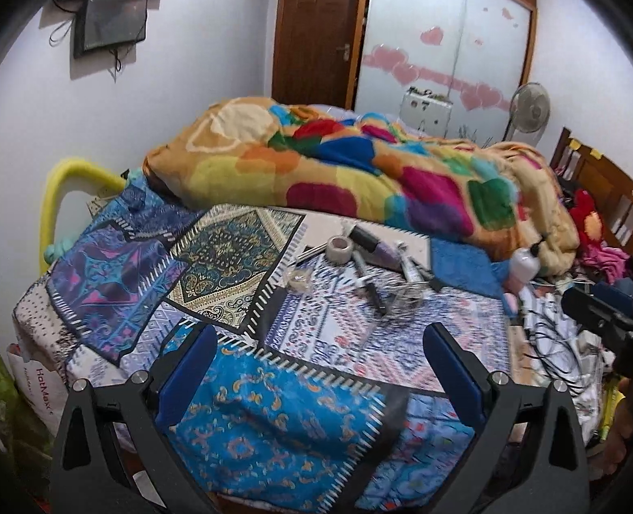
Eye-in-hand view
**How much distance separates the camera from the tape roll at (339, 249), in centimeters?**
About 33.9 centimeters

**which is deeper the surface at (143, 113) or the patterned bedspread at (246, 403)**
The surface at (143, 113)

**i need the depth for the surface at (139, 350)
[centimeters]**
About 22.7 centimeters

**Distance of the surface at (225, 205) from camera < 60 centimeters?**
Yep

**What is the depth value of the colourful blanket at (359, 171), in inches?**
About 19.4 inches

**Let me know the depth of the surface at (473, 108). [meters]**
About 1.551 meters

